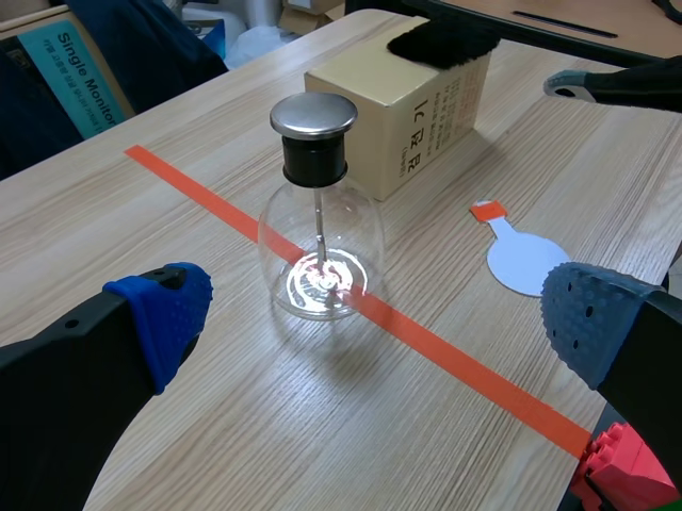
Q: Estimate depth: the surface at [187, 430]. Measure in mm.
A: approximately 275 millimeters
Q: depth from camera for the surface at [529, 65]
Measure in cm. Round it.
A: approximately 58 centimeters
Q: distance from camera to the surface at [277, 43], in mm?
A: approximately 2161 millimeters
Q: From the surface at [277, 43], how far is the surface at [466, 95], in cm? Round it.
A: approximately 204 centimeters
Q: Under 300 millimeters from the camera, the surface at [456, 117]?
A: no
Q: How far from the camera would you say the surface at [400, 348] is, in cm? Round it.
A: approximately 31 centimeters
